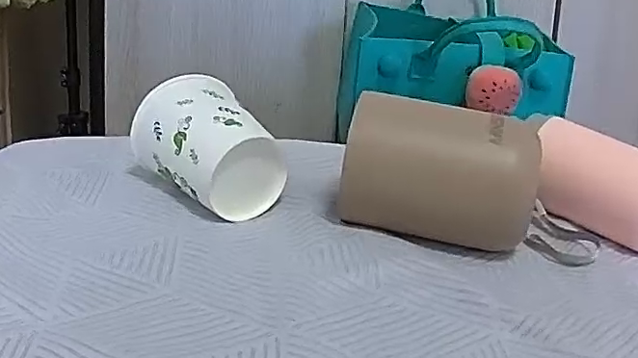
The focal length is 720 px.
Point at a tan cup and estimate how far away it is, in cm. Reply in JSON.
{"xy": [424, 168], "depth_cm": 36.4}
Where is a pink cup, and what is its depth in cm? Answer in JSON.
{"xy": [617, 191], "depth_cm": 39.0}
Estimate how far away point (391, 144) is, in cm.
36.8
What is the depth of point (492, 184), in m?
0.356
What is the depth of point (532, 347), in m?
0.297
